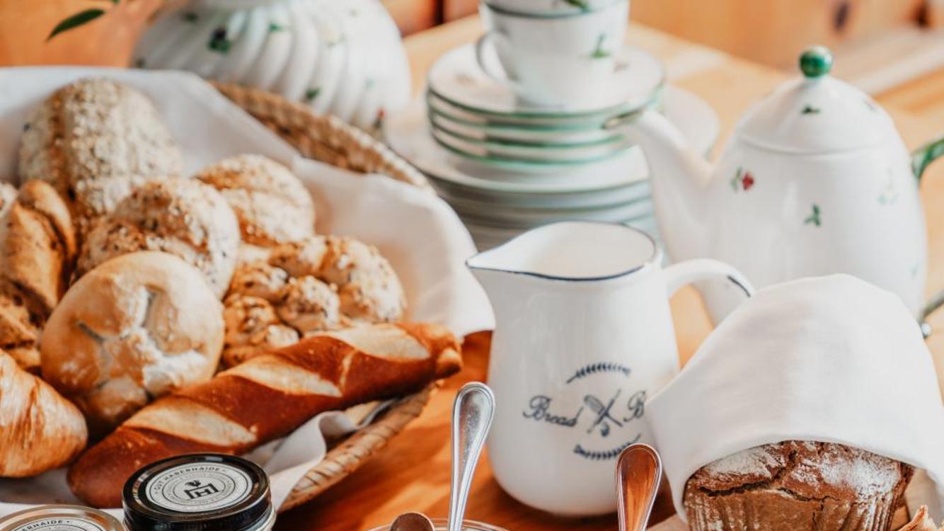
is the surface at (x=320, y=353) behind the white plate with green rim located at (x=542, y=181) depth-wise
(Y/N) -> N
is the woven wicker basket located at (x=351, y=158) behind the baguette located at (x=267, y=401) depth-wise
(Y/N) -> Y
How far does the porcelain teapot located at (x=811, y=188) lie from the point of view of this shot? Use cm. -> 135.2cm
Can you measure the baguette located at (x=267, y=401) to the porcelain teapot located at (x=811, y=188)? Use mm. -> 334mm
